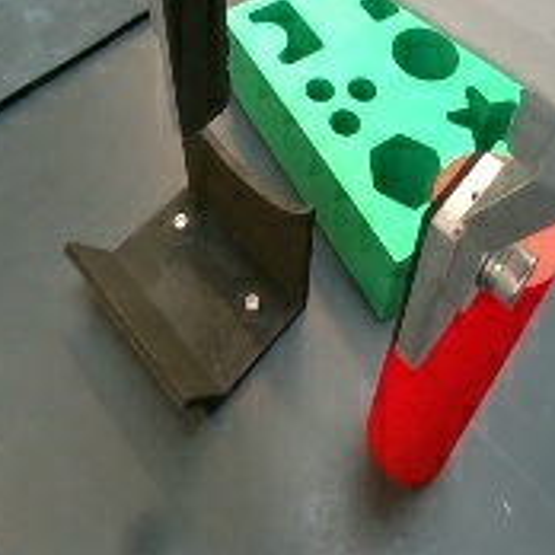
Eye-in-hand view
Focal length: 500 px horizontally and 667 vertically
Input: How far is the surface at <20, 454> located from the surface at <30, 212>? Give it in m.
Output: 0.149 m
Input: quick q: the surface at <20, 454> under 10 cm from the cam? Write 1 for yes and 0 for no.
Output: 0
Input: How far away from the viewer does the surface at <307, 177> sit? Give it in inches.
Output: 14.4 in
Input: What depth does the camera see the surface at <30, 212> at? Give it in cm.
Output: 37.8 cm
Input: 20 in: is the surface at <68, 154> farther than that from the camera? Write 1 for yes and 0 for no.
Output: 0
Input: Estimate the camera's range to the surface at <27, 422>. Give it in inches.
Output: 11.8 in
